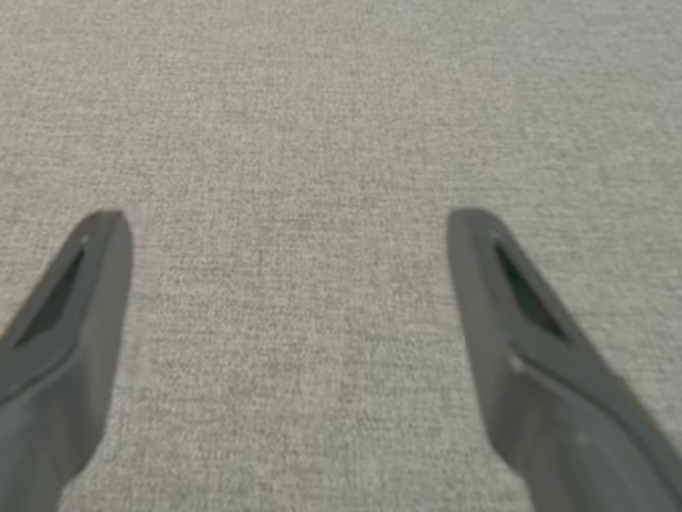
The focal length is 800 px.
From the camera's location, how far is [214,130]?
23.5 cm

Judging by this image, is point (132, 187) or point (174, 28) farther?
point (174, 28)

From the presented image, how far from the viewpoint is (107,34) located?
26.9 cm

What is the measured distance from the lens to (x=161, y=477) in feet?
0.54

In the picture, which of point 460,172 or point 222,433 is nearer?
point 222,433

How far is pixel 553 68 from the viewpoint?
10.50 inches

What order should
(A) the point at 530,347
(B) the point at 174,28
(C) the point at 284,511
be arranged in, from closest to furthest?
(A) the point at 530,347
(C) the point at 284,511
(B) the point at 174,28

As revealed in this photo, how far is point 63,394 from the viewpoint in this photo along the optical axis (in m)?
0.08

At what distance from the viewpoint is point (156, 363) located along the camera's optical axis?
0.18 m

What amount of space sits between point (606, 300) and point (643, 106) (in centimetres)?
8.5

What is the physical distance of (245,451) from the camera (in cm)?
17.0

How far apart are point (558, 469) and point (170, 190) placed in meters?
0.16

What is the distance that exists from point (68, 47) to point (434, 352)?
0.17 meters

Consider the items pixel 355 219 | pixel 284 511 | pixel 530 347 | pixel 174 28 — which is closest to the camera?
pixel 530 347

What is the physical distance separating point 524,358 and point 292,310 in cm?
11.6

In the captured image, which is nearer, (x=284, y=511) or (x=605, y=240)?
(x=284, y=511)

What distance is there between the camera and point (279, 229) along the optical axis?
20.9cm

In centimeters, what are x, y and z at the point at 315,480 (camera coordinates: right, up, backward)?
(-0.6, -4.4, -16.7)

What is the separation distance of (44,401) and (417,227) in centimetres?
14.3

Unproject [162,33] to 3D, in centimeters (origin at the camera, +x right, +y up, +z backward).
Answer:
(-6.4, 7.8, -27.3)

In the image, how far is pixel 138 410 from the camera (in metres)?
0.17

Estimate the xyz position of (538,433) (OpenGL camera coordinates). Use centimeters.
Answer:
(1.8, -1.6, -7.9)

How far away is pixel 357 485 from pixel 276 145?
0.338 feet
